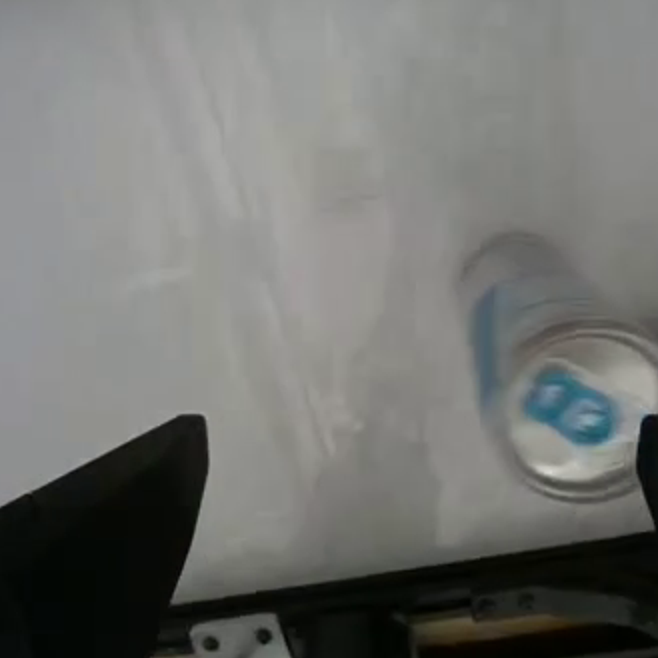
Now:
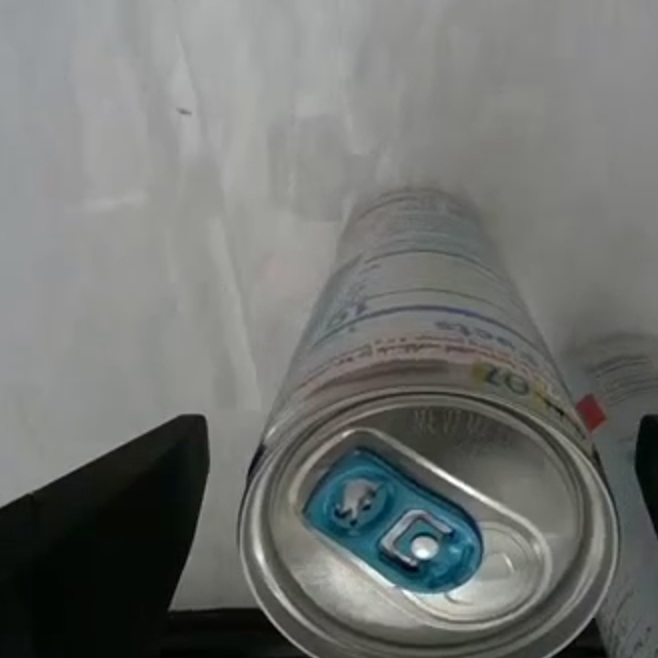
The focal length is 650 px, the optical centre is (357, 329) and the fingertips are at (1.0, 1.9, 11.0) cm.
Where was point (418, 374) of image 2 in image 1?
[572, 327]
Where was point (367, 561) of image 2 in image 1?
[563, 434]
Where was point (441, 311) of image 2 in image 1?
[567, 300]
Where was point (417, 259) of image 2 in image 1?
[541, 276]
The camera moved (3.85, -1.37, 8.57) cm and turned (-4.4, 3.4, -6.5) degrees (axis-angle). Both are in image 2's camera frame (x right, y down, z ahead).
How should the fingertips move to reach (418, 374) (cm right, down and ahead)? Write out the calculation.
Same point in image 1: (572, 327)
Lens distortion: small
Without the rotation = (572, 327) rotated by (4.4, -3.4, 6.5) degrees = (532, 299)
Parallax in x = 532 - 418 = 114 px
Pixels from centre = 532 - 357 = 175 px
Depth = (focal length * move right - pixels from centre * move ahead) / parallax = (650 * 3.85 - 175 * 8.57) / 114 = (2502.5 - 1499.75) / 114 = 1002.75 / 114 = 8.8 cm
Right of the camera = (x - centre x) * depth / focal length = (418 - 357) * 8.8 / 650 = 0.8 cm
Down from the camera = (y - centre y) * depth / focal length = (374 - 329) * 8.8 / 650 = 0.6 cm
Offset = (right, down, depth) - fingertips = (0.8, 0.6, 8.8) - (1.0, 1.9, 11.0) = (-0.2, -1.3, -2.2) cm
Would closing now pinch that exact spot? no
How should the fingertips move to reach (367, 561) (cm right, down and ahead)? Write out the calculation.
Same point in image 1: (563, 434)
Lens distortion: small
Without the rotation = (563, 434) rotated by (4.4, -3.4, 6.5) degrees = (509, 402)
Parallax in y = 402 - 561 = -159 px
Pixels from centre = 402 - 329 = 73 px
Depth = (focal length * move down - pixels from centre * move ahead) / parallax = (650 * (-1.37) - 73 * 8.57) / (-159) = (-890.5 - 625.61) / (-159) = -1516.11 / (-159) = 9.5 cm
Right of the camera = (x - centre x) * depth / focal length = (367 - 357) * 9.5 / 650 = 0.1 cm
Down from the camera = (y - centre y) * depth / focal length = (561 - 329) * 9.5 / 650 = 3.4 cm
Offset = (right, down, depth) - fingertips = (0.1, 3.4, 9.5) - (1.0, 1.9, 11.0) = (-0.9, 1.5, -1.5) cm
Would closing now pinch that exact spot? yes
